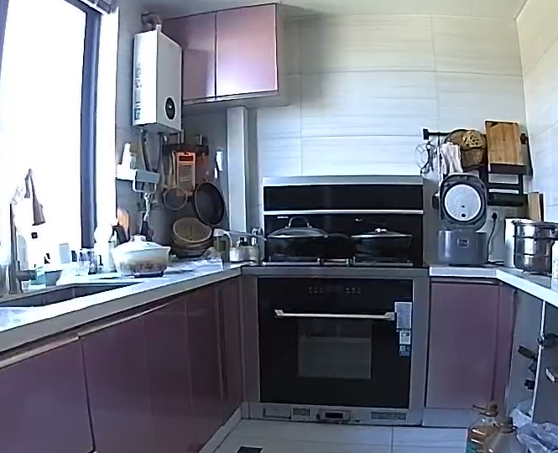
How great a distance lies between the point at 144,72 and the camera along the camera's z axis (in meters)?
2.64

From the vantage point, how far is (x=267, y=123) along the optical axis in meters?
3.13

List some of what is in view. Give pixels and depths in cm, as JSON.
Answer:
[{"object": "oven", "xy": [336, 337], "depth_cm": 246.3}]

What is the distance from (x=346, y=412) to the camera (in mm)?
2443

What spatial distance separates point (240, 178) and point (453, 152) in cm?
124.4

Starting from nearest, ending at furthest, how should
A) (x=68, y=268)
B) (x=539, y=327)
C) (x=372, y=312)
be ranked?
(x=539, y=327)
(x=68, y=268)
(x=372, y=312)

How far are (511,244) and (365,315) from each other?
78.3 cm

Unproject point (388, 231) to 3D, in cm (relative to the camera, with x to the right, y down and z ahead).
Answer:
(56.0, 1.5, 263.3)

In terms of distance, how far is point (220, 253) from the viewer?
9.549 ft

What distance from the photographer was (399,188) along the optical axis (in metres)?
2.83

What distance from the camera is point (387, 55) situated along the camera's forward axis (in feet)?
9.79

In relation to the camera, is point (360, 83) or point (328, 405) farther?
point (360, 83)

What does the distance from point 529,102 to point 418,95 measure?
661 millimetres

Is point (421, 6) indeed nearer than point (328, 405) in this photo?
No

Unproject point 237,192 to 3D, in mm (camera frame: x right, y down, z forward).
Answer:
(-244, -206, 3091)

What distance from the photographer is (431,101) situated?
9.620 feet

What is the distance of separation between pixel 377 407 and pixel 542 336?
1.05 metres

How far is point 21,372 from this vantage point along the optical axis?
94.6cm
